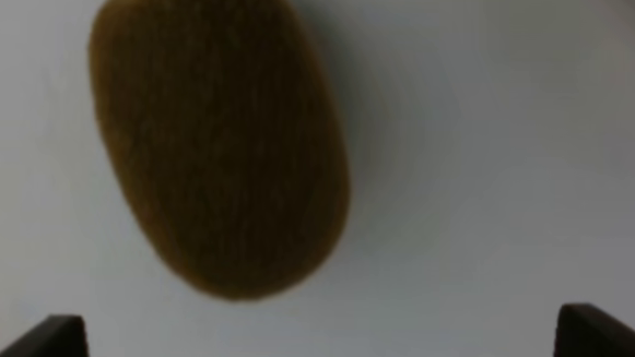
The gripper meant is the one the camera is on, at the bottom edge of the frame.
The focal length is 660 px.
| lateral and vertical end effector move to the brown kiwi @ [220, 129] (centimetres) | 2 to the left / 3 up |
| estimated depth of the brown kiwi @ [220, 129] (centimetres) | 14 |
